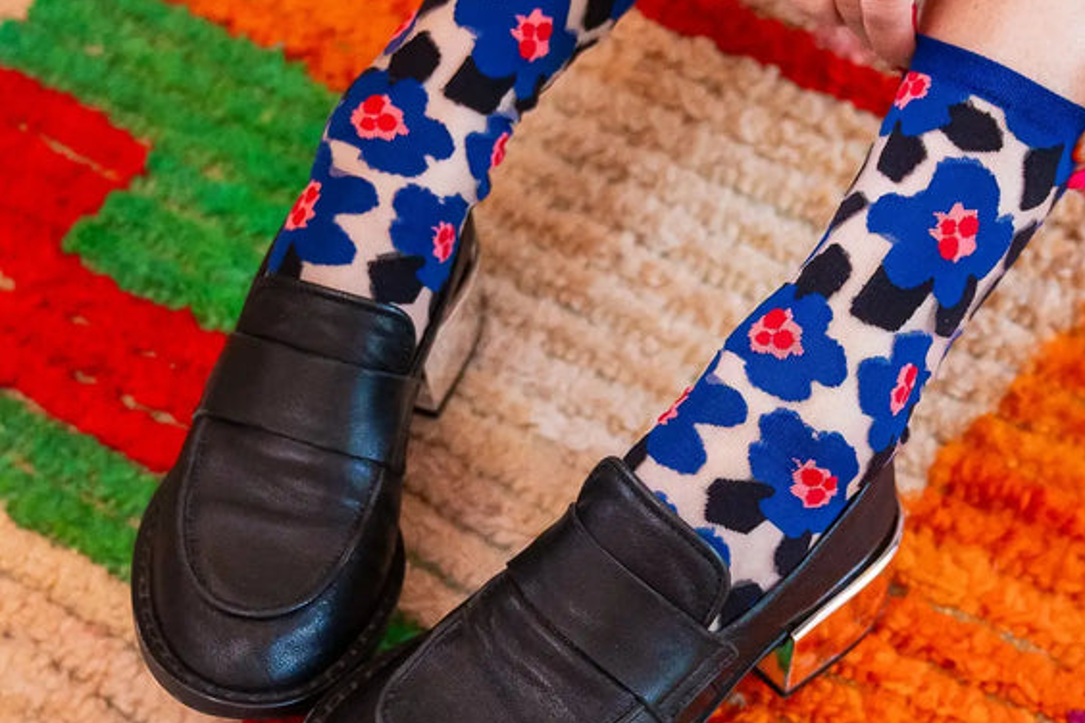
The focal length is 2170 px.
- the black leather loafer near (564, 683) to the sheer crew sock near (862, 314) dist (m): 0.177
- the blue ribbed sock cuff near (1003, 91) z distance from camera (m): 0.823
